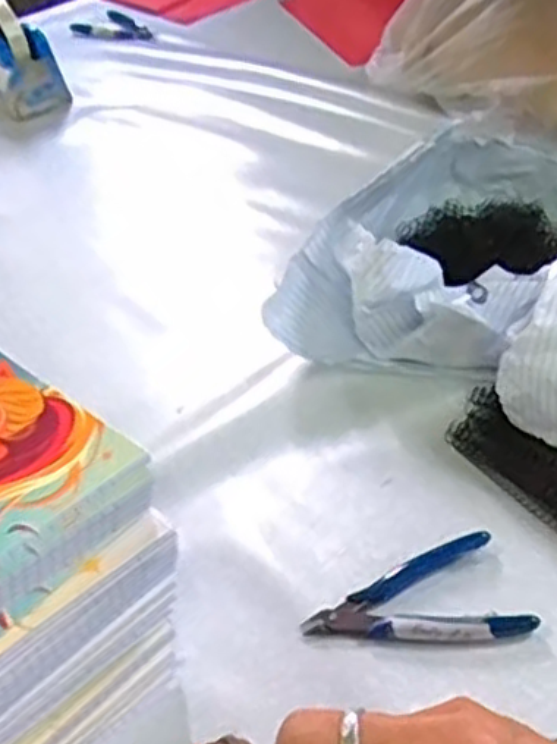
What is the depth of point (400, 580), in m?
0.511
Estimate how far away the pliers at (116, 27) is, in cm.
122.8
